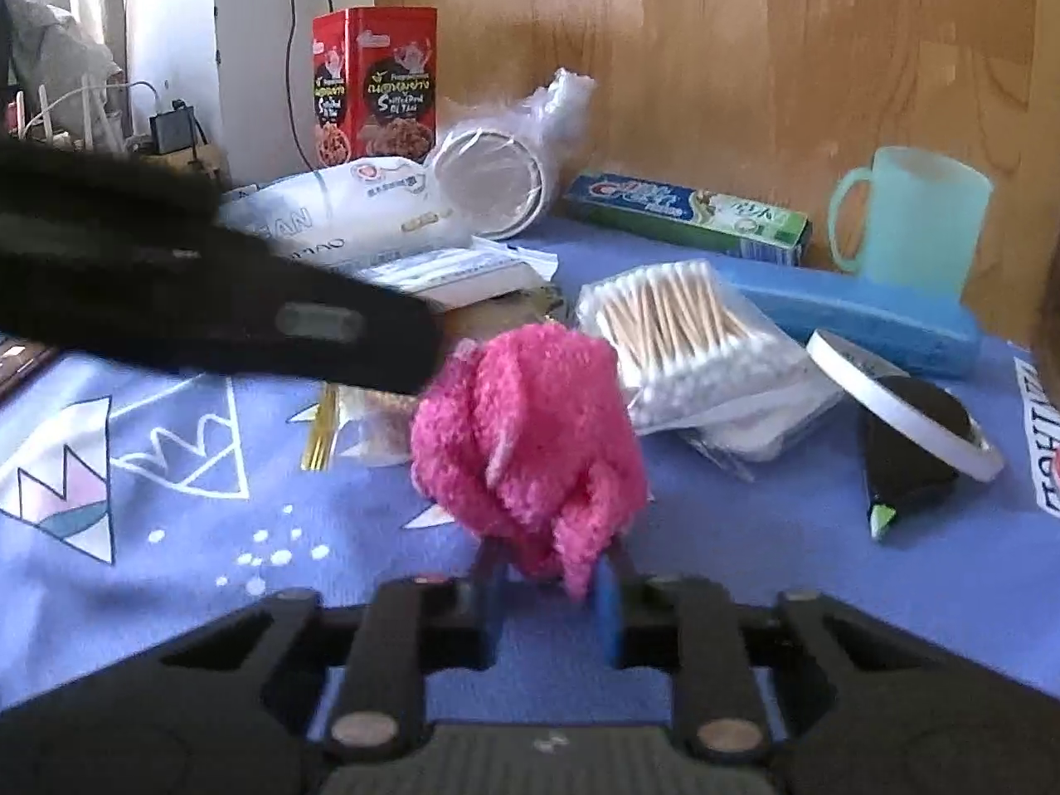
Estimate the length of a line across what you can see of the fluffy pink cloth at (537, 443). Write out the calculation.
Physical span ≈ 5.4 cm
Edges: (478, 535), (604, 342)
Span in pixels = √((604 − 478)² + (535 − 342)²) = 230 px
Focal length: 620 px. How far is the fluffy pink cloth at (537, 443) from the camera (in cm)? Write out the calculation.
Depth = focal length × physical span ÷ span in pixels = 620 × 5.4 ÷ 230 = 14.6 cm
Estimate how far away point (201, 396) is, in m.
0.245
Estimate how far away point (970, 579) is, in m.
0.152
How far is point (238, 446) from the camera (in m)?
0.219
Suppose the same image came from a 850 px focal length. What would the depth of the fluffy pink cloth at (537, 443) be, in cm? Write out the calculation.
Depth = focal length × physical span ÷ span in pixels = 850 × 5.4 ÷ 230 = 20.0 cm
